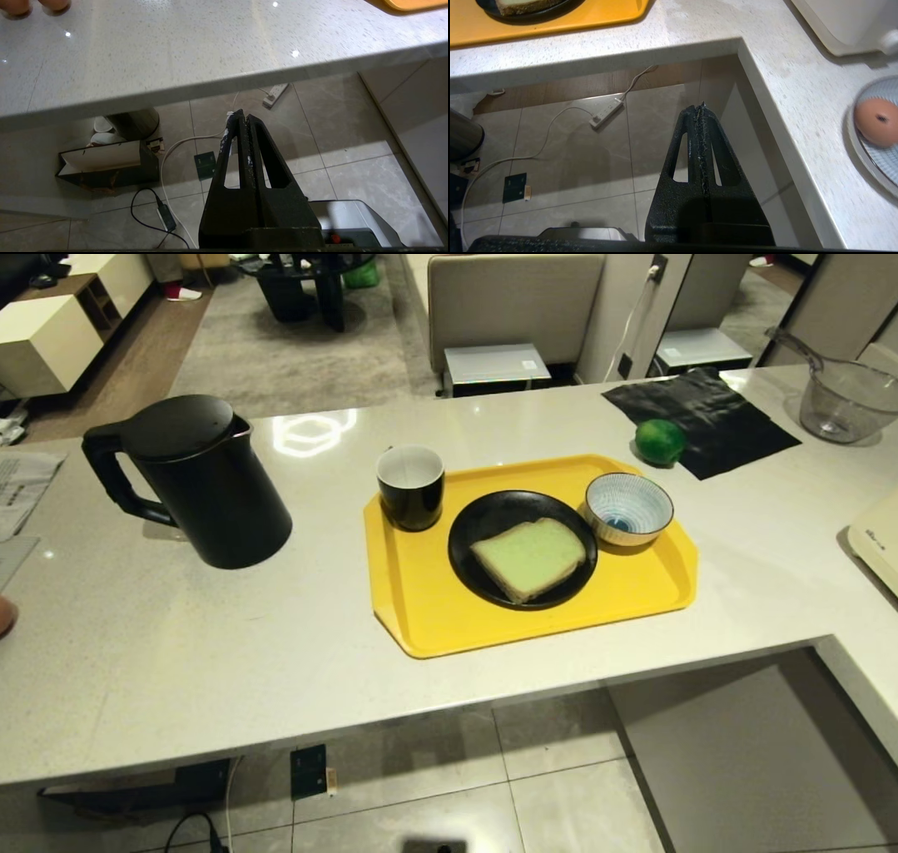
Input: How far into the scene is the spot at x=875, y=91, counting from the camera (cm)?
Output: 28.6 centimetres.
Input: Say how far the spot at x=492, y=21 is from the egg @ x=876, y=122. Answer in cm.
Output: 57.9 centimetres.
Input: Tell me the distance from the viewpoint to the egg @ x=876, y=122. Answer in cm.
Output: 24.8 centimetres.
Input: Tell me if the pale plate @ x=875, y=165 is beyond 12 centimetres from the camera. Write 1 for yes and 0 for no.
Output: 1
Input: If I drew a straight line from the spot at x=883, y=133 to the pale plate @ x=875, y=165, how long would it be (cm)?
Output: 3.8 centimetres.
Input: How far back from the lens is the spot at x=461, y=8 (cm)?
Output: 41.8 centimetres.
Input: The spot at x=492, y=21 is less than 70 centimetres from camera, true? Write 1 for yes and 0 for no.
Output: 1
